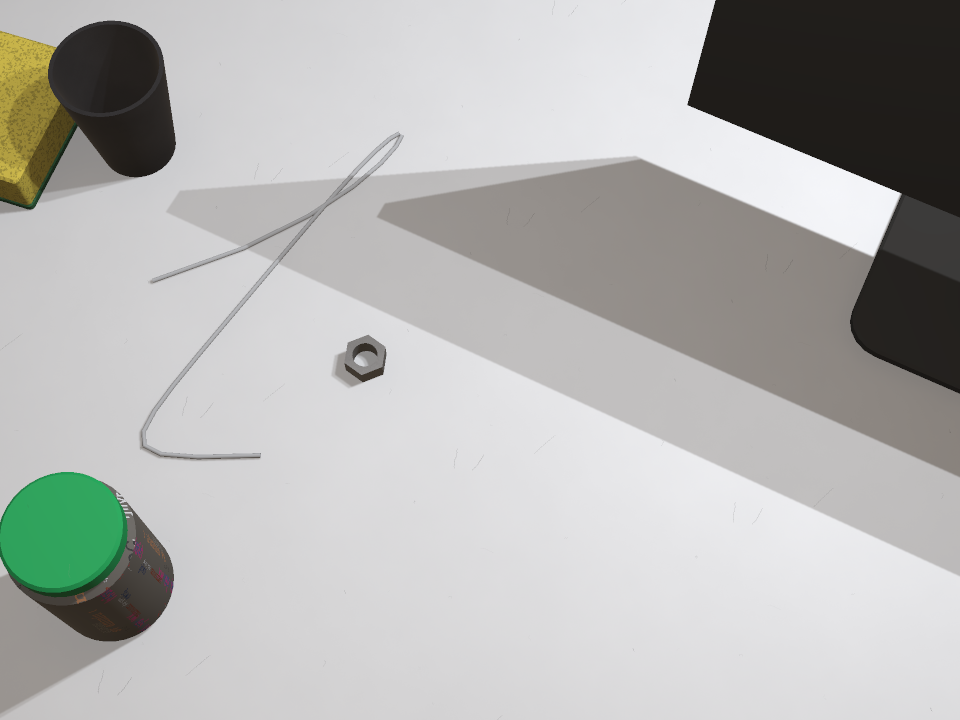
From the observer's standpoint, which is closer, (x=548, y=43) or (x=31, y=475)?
(x=31, y=475)

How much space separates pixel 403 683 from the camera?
0.821 m

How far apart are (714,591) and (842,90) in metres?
0.322

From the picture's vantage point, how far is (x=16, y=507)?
0.728 metres

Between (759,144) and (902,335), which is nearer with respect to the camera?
(902,335)

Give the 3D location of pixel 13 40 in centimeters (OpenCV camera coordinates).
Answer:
(-33.5, -22.9, 95.4)

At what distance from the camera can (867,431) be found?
0.887 metres

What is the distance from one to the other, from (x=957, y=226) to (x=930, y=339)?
92 mm

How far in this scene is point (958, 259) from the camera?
36.46 inches

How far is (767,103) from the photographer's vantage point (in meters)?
0.858

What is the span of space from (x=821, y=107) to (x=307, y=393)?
1.251 ft

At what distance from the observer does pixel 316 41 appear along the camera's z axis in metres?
1.004

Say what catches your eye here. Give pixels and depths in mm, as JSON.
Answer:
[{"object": "cup", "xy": [112, 83], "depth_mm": 940}]

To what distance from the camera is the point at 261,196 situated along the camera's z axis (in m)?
0.952

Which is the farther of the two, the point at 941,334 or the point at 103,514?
the point at 941,334

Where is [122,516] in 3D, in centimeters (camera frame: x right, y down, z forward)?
(-19.6, 8.6, 72.9)

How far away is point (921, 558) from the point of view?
0.854 m

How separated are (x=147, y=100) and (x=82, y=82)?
0.076 m
